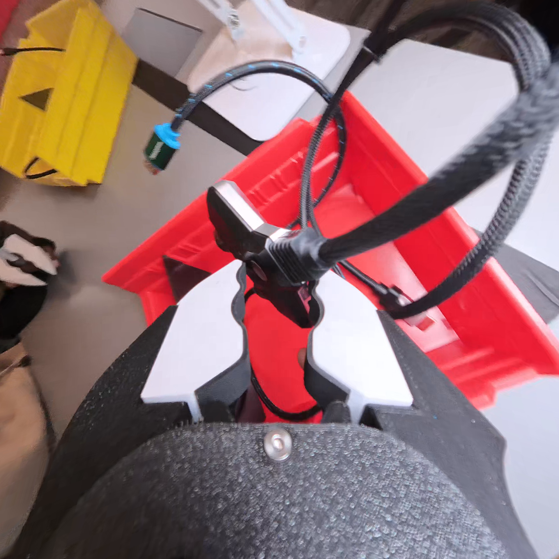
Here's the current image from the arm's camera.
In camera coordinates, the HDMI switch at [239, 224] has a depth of twelve centimetres.
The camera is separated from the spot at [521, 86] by six centimetres.
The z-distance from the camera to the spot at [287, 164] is twenty centimetres.
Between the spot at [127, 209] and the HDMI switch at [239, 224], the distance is forty centimetres.
